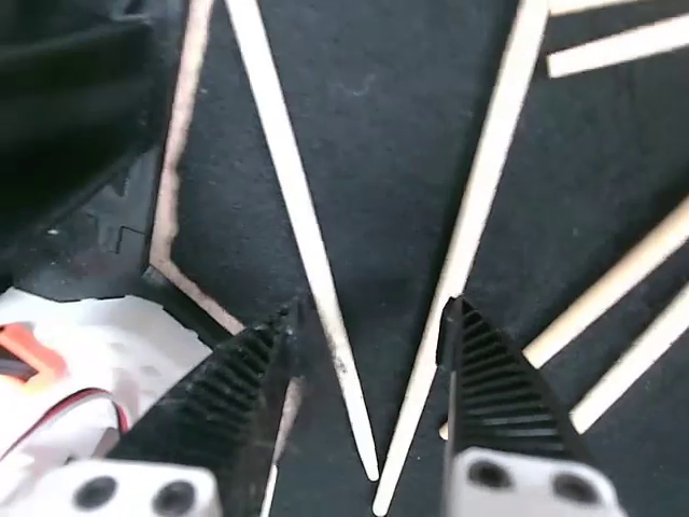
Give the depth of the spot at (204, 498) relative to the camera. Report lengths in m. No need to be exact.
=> approx. 0.07 m
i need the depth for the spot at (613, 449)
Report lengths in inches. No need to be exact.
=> approx. 6 in
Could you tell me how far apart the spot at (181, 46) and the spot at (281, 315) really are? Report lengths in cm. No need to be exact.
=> approx. 7 cm
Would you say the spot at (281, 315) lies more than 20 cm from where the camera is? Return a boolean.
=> false
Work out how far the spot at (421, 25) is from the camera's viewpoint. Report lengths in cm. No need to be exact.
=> approx. 10 cm
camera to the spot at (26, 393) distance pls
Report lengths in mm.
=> approx. 139 mm
